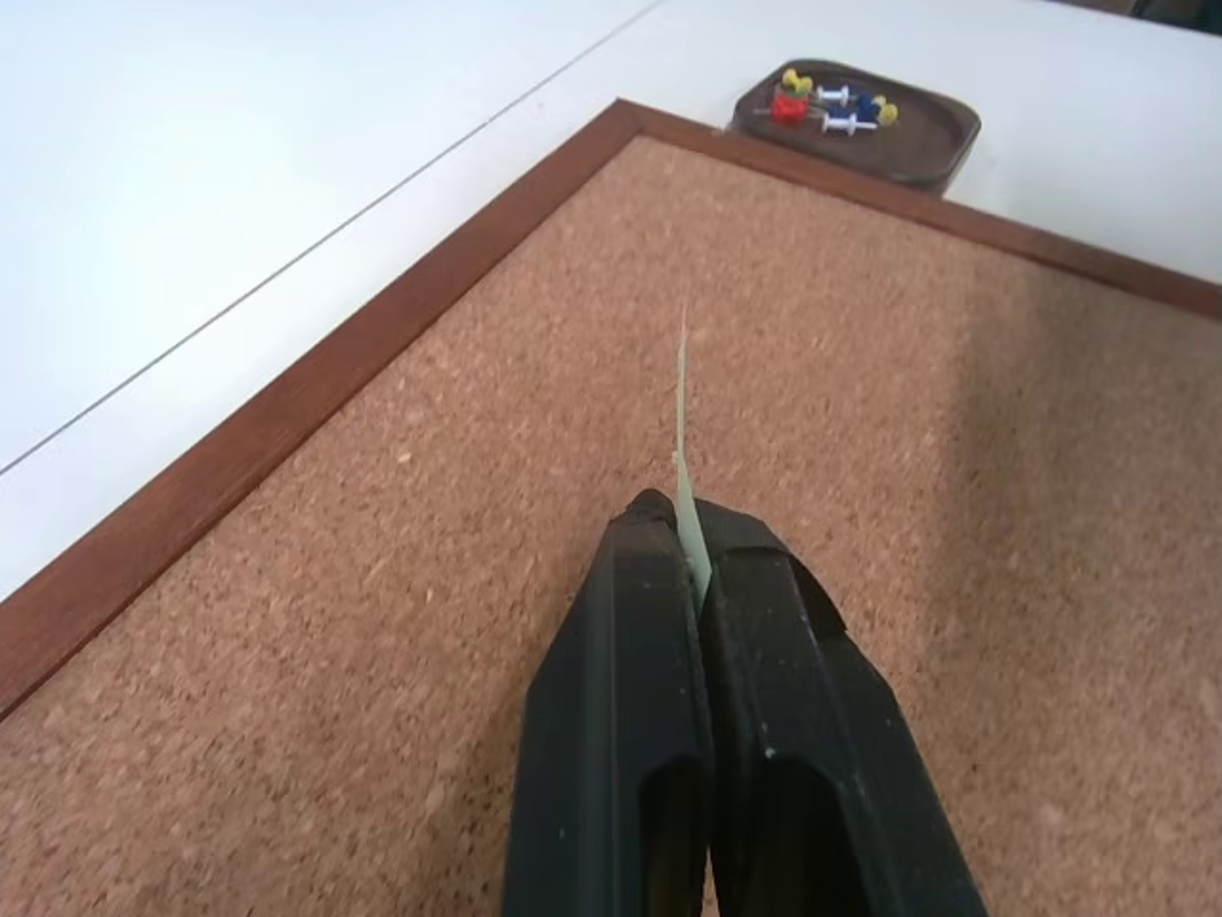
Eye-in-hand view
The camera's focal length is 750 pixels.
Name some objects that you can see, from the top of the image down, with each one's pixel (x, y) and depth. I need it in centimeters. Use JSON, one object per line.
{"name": "push pin", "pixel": [799, 85], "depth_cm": 31.6}
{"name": "push pin", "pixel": [785, 109], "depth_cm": 30.0}
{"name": "push pin", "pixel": [850, 125], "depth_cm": 29.7}
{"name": "dark brown tray", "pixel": [934, 134], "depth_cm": 30.3}
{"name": "cork board", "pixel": [1003, 472], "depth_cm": 18.0}

